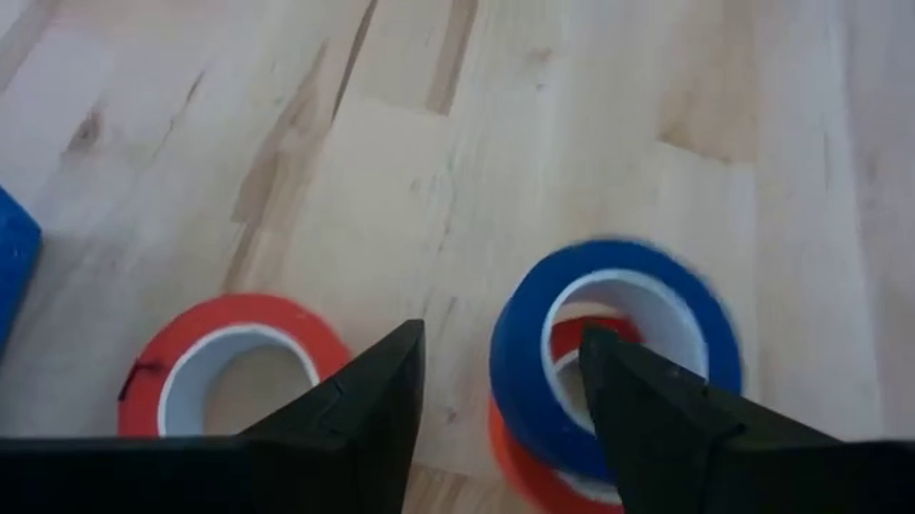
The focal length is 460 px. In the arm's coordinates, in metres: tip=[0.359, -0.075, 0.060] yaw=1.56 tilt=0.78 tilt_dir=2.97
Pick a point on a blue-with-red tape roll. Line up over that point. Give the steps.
Blue-with-red tape roll: at (519, 357)
Spot straight below the gripper: (468, 380)
Gap right in the image ≈ 0.009 m
Gap up in the image ≈ 0.001 m
Image right, in the arm's axes = (cos(yaw), sin(yaw)) = (cos(1.56), sin(1.56)) = (0.011, 1.000)
Image up, in the arm's axes = (-sin(yaw), cos(yaw)) = (-1.000, 0.011)
Move = gap right × image right + gap up × image up = 0.009 × (0.011, 1.000) + 0.001 × (-1.000, 0.011) = (-0.001, 0.009) m
Target = tip + move = (0.359, -0.075) + (-0.001, 0.009) = (0.358, -0.066) m
Distance to move = √((-0.001)² + 0.009²) = 0.009 m
Lined up already (within 0.02 m)? 0.009 < 0.02, so yes
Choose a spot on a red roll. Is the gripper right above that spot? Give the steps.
Red roll: at (236, 373)
Spot straight below the gripper: (468, 380)
Gap right in the image ≈ -0.075 m
Gap up in the image ≈ 0.000 m
Image right, in the arm's axes = (cos(yaw), sin(yaw)) = (cos(1.56), sin(1.56)) = (0.011, 1.000)
Image up, in the arm's axes = (-sin(yaw), cos(yaw)) = (-1.000, 0.011)
Move = gap right × image right + gap up × image up = -0.075 × (0.011, 1.000) + 0.000 × (-1.000, 0.011) = (-0.001, -0.075) m
Target = tip + move = (0.359, -0.075) + (-0.001, -0.075) = (0.358, -0.150) m
Distance to move = √((-0.001)² + (-0.075)²) = 0.075 m
Lined up (within 0.02 m)? 0.075 ≥ 0.02, so no
